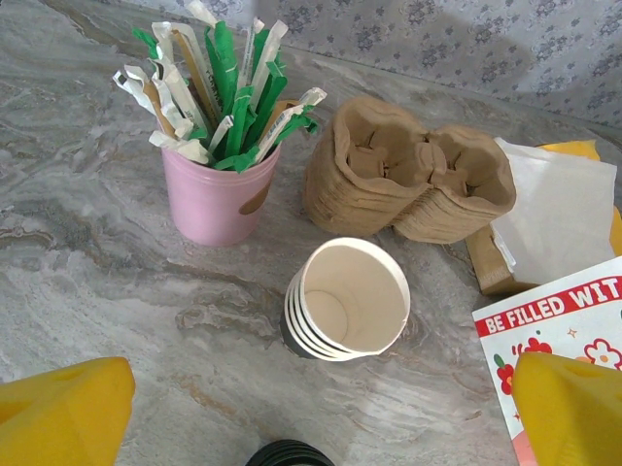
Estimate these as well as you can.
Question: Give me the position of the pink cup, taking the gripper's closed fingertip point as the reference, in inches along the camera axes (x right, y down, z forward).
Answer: (-3.6, -2.4, 10.1)

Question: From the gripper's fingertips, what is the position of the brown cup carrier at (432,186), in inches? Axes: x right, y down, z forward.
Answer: (4.5, -3.2, 11.2)

